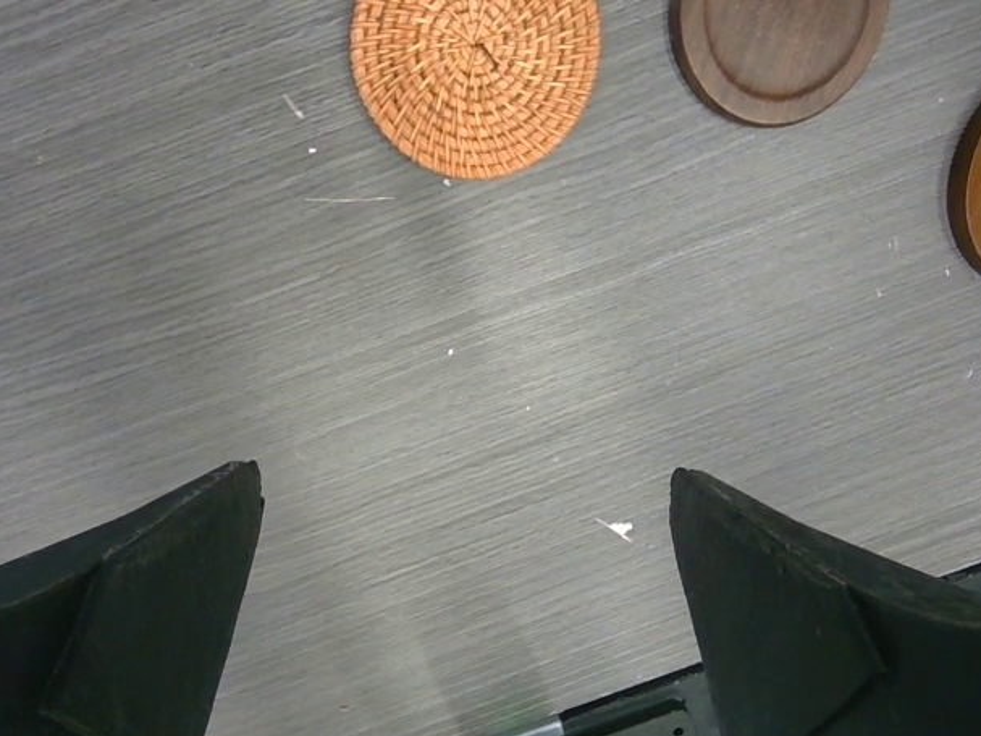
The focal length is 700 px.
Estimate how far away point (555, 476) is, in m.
0.340
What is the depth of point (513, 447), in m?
0.332
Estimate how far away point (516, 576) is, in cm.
35.6
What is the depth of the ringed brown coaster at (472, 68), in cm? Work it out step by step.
Physical size ≈ 9.2 cm
Edges: (359, 89), (590, 89)
Size in the image = 590 - 359 = 231 px
Depth = focal length × physical size / size in the image = 700 × 9.2 / 231 = 27.9 cm
